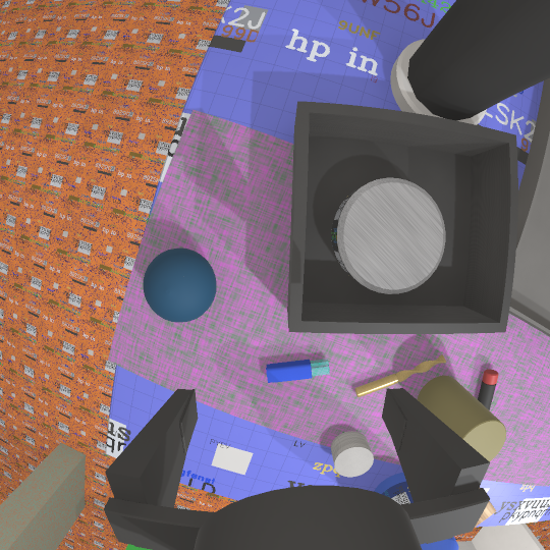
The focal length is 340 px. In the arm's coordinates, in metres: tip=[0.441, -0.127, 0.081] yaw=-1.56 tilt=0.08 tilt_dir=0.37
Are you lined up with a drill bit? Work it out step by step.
Drill bit: at (396, 377)
Going straight down, the gripper lands at: (287, 321)
Error right in the image ~ 0.096 m
Error up in the image ~ -0.049 m
Image right, in the arm's axes = (cos(yaw), sin(yaw)) = (cos(-1.56), sin(-1.56)) = (0.011, -1.000)
Image up, in the arm's axes = (-sin(yaw), cos(yaw)) = (1.000, 0.011)
Move = error right * image right + error up * image up = 0.096 * (0.011, -1.000) + (-0.049) * (1.000, 0.011) = (-0.048, -0.097) m
New position = tip + move = (0.441, -0.127) + (-0.048, -0.097) = (0.393, -0.224) m
Distance to move = sqrt((-0.048)**2 + (-0.097)**2) = 0.108 m
Lined up (within 0.02 m)? 0.108 >= 0.02, so no
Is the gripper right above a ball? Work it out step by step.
Ball: at (179, 285)
Going straight down, the gripper lands at: (287, 321)
Error right in the image ~ -0.074 m
Error up in the image ~ 0.038 m
Image right, in the arm's axes = (cos(yaw), sin(yaw)) = (cos(-1.56), sin(-1.56)) = (0.011, -1.000)
Image up, in the arm's axes = (-sin(yaw), cos(yaw)) = (1.000, 0.011)
Move = error right * image right + error up * image up = -0.074 * (0.011, -1.000) + 0.038 * (1.000, 0.011) = (0.037, 0.074) m
New position = tip + move = (0.441, -0.127) + (0.037, 0.074) = (0.478, -0.053) m
Distance to move = sqrt(0.037**2 + 0.074**2) = 0.083 m
Lined up (within 0.02 m)? 0.083 >= 0.02, so no
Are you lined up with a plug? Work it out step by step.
Plug: at (296, 370)
Going straight down, the gripper lands at: (287, 321)
Error right in the image ~ 0.008 m
Error up in the image ~ -0.037 m
Image right, in the arm's axes = (cos(yaw), sin(yaw)) = (cos(-1.56), sin(-1.56)) = (0.011, -1.000)
Image up, in the arm's axes = (-sin(yaw), cos(yaw)) = (1.000, 0.011)
Move = error right * image right + error up * image up = 0.008 * (0.011, -1.000) + (-0.037) * (1.000, 0.011) = (-0.037, -0.008) m
New position = tip + move = (0.441, -0.127) + (-0.037, -0.008) = (0.404, -0.135) m
Distance to move = sqrt((-0.037)**2 + (-0.008)**2) = 0.038 m
Lined up (within 0.02 m)? 0.038 >= 0.02, so no
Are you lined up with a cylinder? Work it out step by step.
Cylinder: at (351, 453)
Going straight down, the gripper lands at: (287, 321)
Error right in the image ~ 0.059 m
Error up in the image ~ -0.116 m
Image right, in the arm's axes = (cos(yaw), sin(yaw)) = (cos(-1.56), sin(-1.56)) = (0.011, -1.000)
Image up, in the arm's axes = (-sin(yaw), cos(yaw)) = (1.000, 0.011)
Move = error right * image right + error up * image up = 0.059 * (0.011, -1.000) + (-0.116) * (1.000, 0.011) = (-0.115, -0.060) m
New position = tip + move = (0.441, -0.127) + (-0.115, -0.060) = (0.326, -0.187) m
Distance to move = sqrt((-0.115)**2 + (-0.060)**2) = 0.130 m
Lined up (within 0.02 m)? 0.130 >= 0.02, so no
